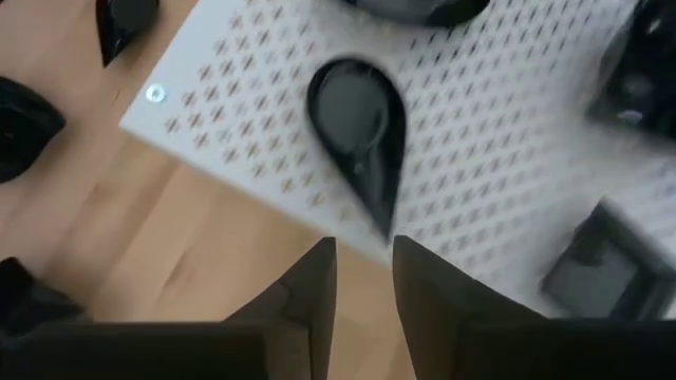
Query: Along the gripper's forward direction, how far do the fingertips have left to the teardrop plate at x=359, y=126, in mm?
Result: Around 70 mm.
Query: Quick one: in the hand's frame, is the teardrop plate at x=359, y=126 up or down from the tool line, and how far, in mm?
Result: Up: 27 mm.
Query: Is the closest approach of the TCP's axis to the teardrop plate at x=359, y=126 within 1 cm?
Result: No.
